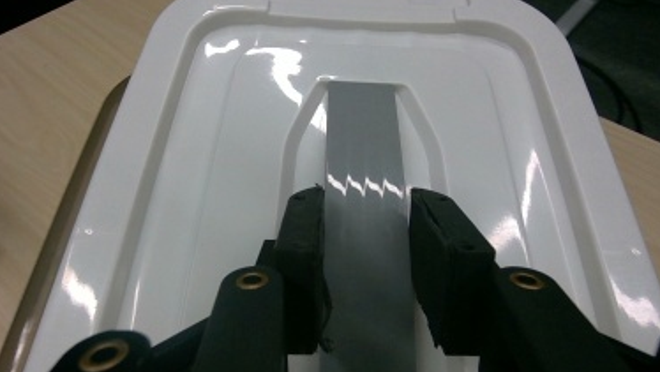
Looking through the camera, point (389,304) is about 9.4 centimetres away.
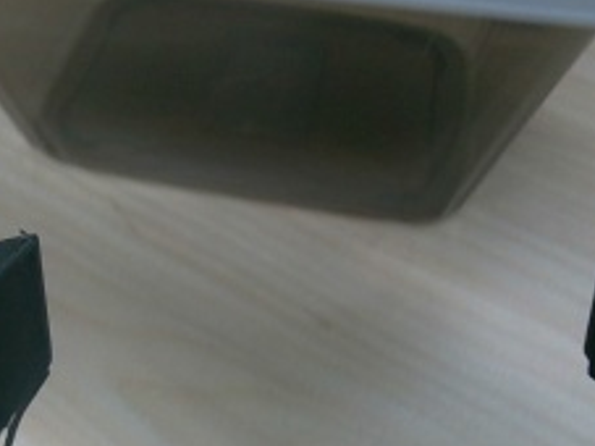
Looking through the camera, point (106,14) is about 16.3 centimetres away.
